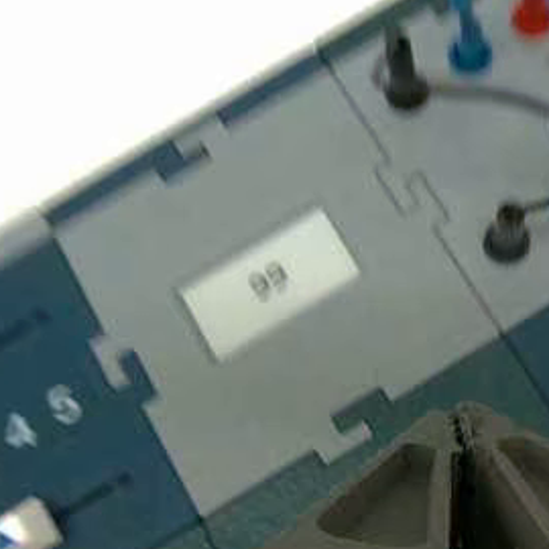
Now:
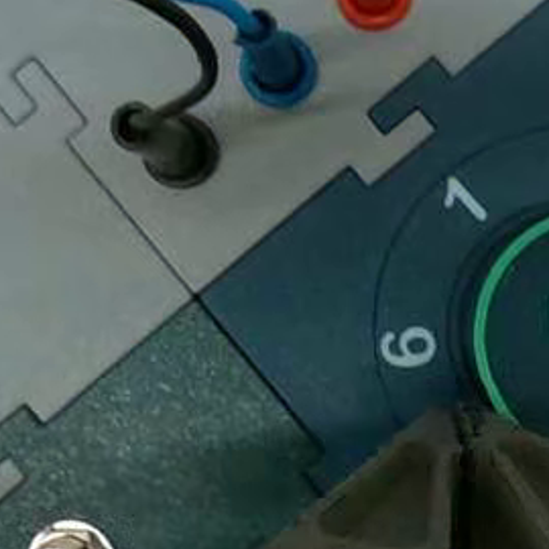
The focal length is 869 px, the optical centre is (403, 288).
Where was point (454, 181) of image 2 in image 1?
out of view
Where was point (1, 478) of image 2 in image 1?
[357, 434]
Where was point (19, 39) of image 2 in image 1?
[413, 163]
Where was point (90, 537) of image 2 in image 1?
hidden
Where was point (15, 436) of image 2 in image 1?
[370, 407]
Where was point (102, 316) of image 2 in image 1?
[440, 338]
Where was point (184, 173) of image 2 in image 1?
[508, 255]
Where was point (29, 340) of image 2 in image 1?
[390, 347]
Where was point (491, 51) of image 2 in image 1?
out of view
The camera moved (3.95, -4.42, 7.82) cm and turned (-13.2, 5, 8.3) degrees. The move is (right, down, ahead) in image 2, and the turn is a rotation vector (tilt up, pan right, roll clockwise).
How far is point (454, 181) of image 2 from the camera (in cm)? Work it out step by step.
Same point in image 1: out of view, so can't triangulate
Estimated depth ~ 14.7 cm
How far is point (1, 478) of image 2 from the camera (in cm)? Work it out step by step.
Same point in image 1: (357, 434)
Lens distortion: small
With the camera's turn undone = (357, 434) rotated by (13.2, -5, -8.3) degrees = (288, 244)
Parallax in x = 288 - 1 = 287 px
Pixels from centre = 288 - 403 = -115 px
Depth = (focal length * move right - pixels from centre * move ahead) / parallax = (869 * 3.95 - (-115) * 7.82) / 287 = (3432.55 - (-899.3)) / 287 = 4331.85 / 287 = 15.1 cm
